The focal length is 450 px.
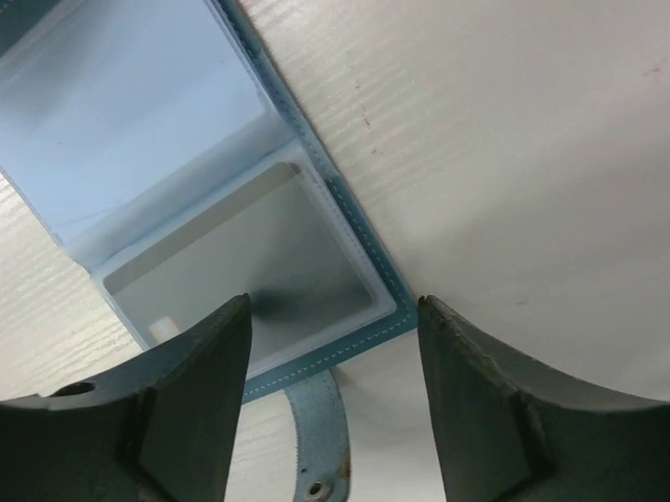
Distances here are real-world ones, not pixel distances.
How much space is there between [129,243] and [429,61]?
11.5 cm

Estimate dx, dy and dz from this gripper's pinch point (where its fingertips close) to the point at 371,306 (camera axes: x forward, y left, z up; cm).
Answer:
(0.1, -1.3, -0.1)

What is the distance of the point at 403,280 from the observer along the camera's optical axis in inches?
5.99

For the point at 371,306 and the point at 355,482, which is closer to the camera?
the point at 371,306

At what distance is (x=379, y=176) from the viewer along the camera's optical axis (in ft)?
0.473

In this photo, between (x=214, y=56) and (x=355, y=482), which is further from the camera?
(x=355, y=482)

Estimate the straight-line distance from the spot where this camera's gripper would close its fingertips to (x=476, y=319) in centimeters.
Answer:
5.0

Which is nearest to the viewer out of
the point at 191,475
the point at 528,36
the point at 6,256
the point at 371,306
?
the point at 191,475

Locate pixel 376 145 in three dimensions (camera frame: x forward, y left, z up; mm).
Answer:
(141, -13, 33)

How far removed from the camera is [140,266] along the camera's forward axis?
0.524 ft

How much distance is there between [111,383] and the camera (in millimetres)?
77

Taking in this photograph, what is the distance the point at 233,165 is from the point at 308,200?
0.026 meters

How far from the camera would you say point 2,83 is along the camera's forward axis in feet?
0.476

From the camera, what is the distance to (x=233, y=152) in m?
0.140

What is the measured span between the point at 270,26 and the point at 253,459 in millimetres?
169

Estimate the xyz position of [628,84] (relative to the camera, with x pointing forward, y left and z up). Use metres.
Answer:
(0.123, -0.081, 0.046)

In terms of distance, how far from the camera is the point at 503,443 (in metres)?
0.072

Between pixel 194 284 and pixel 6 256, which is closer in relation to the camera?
pixel 194 284

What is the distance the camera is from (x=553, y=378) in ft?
0.265

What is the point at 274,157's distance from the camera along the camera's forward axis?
139 mm

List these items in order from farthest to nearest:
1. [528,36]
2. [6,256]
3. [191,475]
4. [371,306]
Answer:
1. [6,256]
2. [371,306]
3. [528,36]
4. [191,475]

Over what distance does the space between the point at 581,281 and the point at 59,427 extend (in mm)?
146

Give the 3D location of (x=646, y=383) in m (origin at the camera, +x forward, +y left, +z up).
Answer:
(0.152, -0.106, -0.045)

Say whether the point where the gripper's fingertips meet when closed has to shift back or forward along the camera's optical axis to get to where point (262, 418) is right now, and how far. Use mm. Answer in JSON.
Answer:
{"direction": "forward", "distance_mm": 37}

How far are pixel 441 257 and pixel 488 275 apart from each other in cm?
1.7

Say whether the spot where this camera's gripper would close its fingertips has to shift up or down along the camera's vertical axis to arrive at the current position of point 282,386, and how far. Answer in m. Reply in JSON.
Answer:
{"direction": "down", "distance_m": 0.034}
